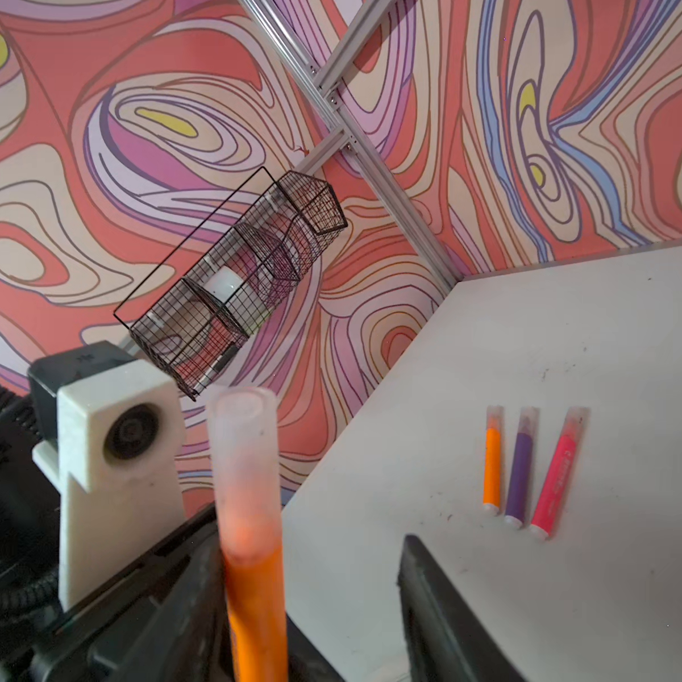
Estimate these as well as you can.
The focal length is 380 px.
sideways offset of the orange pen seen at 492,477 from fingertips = right 20 centimeters
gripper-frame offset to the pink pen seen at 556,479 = right 24 centimeters, down 18 centimeters, forward 20 centimeters
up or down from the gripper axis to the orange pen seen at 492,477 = down
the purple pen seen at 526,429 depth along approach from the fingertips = 27 centimeters
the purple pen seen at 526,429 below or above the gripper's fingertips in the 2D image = above
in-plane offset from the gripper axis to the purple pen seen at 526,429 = right 25 centimeters, down 18 centimeters
